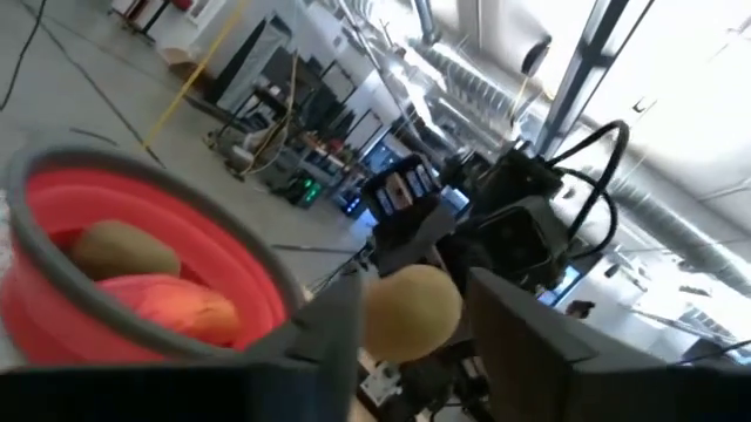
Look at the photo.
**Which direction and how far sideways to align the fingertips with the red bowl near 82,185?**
216 mm left.

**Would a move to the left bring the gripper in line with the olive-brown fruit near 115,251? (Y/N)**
Y.

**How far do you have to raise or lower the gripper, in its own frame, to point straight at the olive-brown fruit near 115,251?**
52 mm down.

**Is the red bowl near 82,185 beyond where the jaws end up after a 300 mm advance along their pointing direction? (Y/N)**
N.

